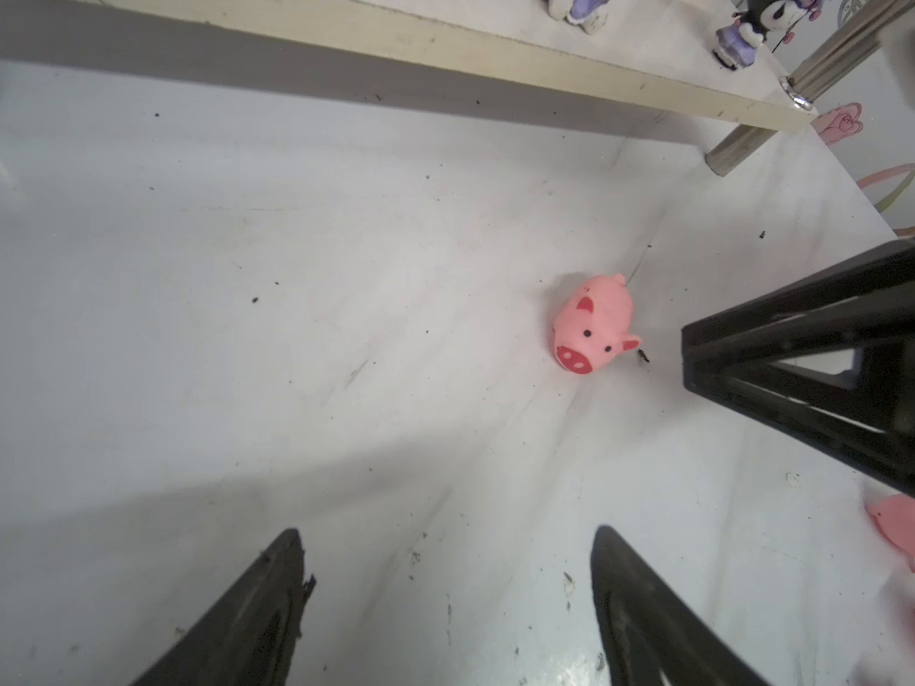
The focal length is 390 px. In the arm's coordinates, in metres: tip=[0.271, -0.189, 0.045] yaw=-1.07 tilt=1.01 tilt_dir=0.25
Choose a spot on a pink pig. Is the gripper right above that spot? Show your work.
Pink pig: at (591, 323)
Where the gripper would land: (402, 555)
Error right in the picture ~ 0.074 m
Error up in the picture ~ 0.083 m
Picture right, in the arm's axes = (cos(yaw), sin(yaw)) = (cos(-1.07), sin(-1.07)) = (0.480, -0.877)
Picture up, in the arm's axes = (-sin(yaw), cos(yaw)) = (0.877, 0.480)
Move = error right * picture right + error up * picture up = 0.074 * (0.480, -0.877) + 0.083 * (0.877, 0.480) = (0.108, -0.025) m
Target = tip + move = (0.271, -0.189) + (0.108, -0.025) = (0.379, -0.214) m
Length of the move = sqrt(0.108**2 + (-0.025)**2) = 0.111 m
Lined up (within 0.02 m)? 0.111 >= 0.02, so no
